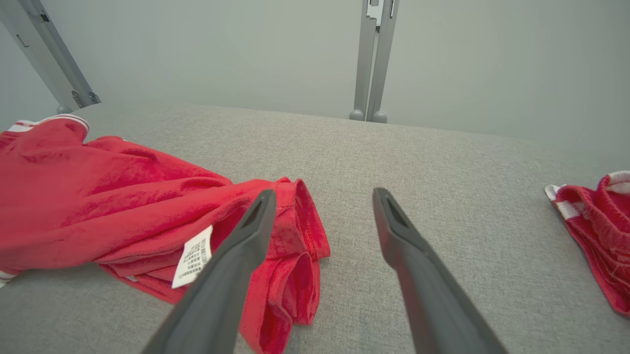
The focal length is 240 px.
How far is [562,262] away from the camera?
0.210 metres

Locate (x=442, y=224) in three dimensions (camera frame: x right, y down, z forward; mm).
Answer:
(126, 48, 240)

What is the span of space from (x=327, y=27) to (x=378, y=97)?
223mm

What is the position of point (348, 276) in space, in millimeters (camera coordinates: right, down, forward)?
(28, 85, 204)

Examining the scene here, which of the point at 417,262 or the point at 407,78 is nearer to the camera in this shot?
the point at 417,262

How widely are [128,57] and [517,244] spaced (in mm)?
1048

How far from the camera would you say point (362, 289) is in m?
0.196

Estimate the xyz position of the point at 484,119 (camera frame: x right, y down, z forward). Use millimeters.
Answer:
(455, -152, 647)

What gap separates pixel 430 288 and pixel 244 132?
0.350m

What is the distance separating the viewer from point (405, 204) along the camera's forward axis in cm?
25.9

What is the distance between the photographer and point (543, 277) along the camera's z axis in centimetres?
20.1

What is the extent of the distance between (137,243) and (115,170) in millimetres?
86

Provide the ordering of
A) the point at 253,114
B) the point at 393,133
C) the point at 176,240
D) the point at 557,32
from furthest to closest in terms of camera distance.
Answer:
the point at 557,32 → the point at 253,114 → the point at 393,133 → the point at 176,240

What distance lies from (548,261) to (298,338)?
229mm

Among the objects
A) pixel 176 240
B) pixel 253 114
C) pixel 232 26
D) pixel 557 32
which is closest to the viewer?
pixel 176 240

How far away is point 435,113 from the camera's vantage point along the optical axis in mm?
667

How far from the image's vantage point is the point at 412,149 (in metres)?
0.340

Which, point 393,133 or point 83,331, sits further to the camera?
point 393,133

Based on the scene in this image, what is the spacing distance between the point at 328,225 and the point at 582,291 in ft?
0.729

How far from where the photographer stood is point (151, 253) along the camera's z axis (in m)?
0.176

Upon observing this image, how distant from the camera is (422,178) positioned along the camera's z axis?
0.290 m

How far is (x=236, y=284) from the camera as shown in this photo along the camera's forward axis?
0.068m

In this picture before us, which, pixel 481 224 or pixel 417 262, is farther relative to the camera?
pixel 481 224
